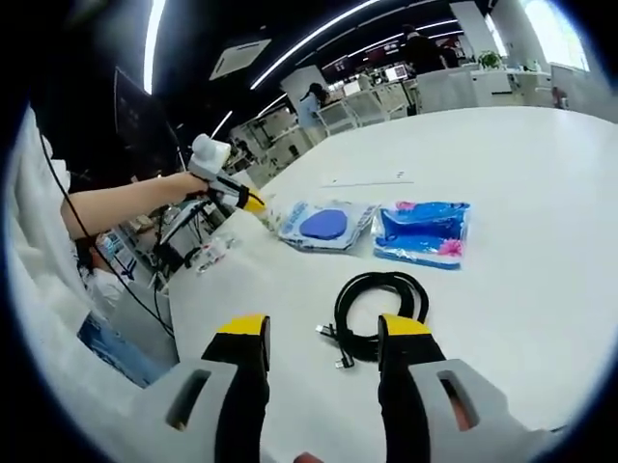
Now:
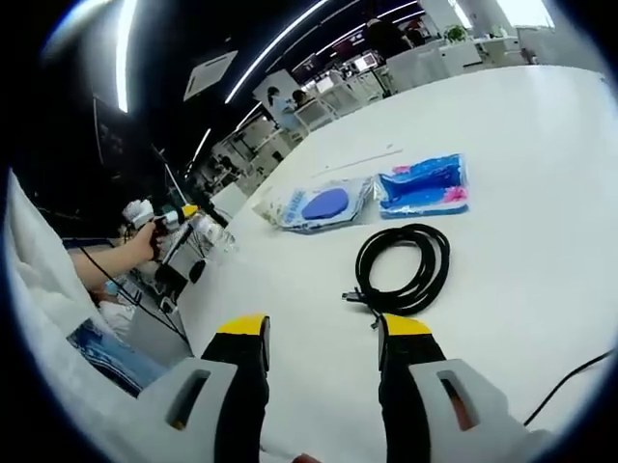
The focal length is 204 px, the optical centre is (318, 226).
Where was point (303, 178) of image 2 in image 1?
[308, 189]
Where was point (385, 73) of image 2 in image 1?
[414, 87]
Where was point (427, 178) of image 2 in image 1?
[427, 225]
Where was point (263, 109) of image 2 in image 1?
[287, 101]
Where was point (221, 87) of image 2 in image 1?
[249, 72]
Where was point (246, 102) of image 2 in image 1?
[272, 91]
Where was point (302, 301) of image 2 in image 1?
[282, 319]
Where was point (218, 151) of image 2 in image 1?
[236, 135]
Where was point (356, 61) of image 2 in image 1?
[387, 70]
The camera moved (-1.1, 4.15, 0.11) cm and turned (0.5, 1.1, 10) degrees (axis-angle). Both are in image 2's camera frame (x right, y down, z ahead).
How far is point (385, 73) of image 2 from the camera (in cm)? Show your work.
Match in image 1: (414, 87)
Lens distortion: too large to triangulate
Depth ≈ 241.7 cm
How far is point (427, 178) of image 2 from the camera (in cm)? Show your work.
Match in image 1: (427, 225)
Lens distortion: too large to triangulate
Depth ≈ 24.5 cm
